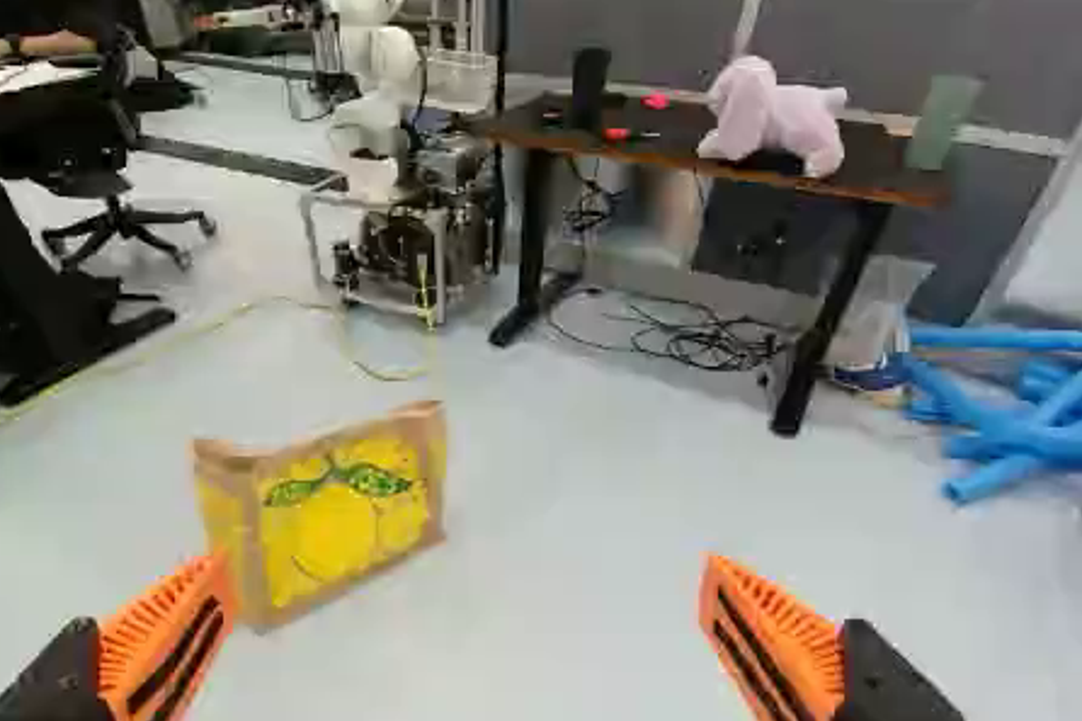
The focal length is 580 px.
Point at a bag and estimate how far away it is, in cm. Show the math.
Position in the image: (321, 518)
Endpoints: (205, 537), (441, 497)
Size in the image = √((441 - 205)² + (537 - 497)²) = 239 px
Actual size ≈ 45.5 cm
Distance from the camera = focal length · actual size / size in the image = 580 · 45.5 / 239 = 110.4 cm
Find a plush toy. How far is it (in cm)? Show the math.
Position in the image: (775, 117)
Endpoints: (706, 101), (837, 126)
Size in the image = √((837 - 706)² + (126 - 101)²) = 133 px
Actual size ≈ 27.2 cm
Distance from the camera = focal length · actual size / size in the image = 580 · 27.2 / 133 = 118.6 cm
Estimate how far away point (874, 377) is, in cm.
164.2
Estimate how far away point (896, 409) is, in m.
1.631
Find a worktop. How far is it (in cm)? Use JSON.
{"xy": [641, 146], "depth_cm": 136.7}
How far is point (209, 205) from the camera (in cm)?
289.3
